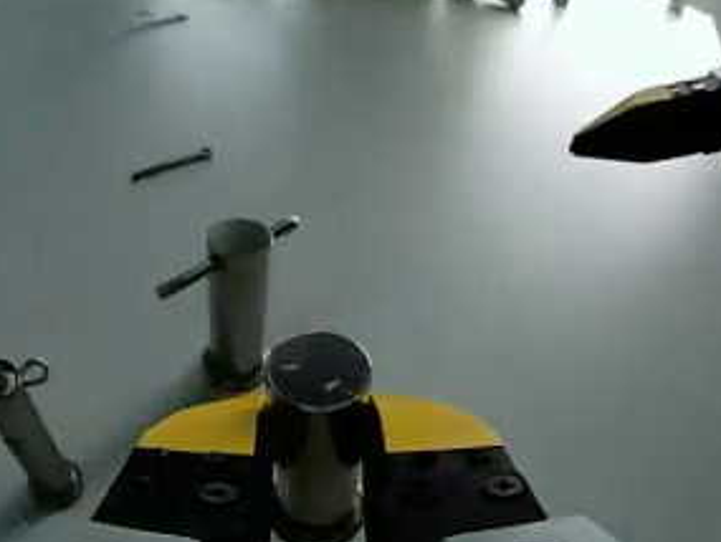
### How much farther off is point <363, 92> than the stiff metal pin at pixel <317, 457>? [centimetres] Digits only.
29.2

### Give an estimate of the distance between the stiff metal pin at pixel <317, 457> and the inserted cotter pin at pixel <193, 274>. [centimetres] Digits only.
7.0

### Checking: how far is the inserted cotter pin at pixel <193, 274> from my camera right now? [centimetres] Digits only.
14.9

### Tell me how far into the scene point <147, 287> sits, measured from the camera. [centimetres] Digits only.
21.8

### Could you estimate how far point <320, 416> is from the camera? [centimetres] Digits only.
9.5

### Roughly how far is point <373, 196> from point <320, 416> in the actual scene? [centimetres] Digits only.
21.4

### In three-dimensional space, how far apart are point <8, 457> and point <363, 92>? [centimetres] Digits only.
34.5

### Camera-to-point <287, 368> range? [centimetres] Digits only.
10.0

